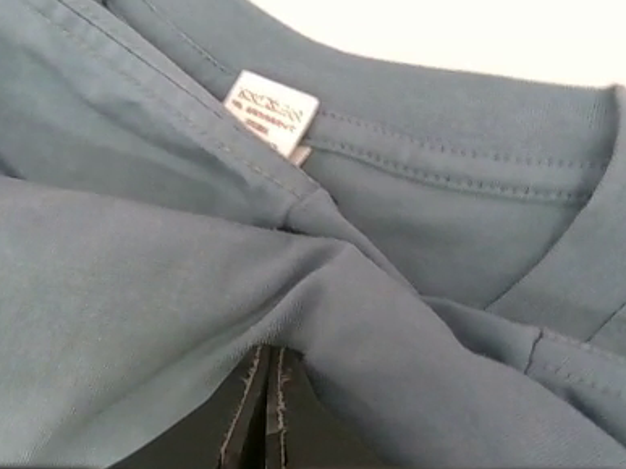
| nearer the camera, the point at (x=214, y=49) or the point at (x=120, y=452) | the point at (x=120, y=452) |
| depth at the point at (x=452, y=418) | 12 cm |
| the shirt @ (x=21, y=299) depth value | 14 cm |
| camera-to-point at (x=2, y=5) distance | 16 cm |
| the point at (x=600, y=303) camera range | 15 cm |
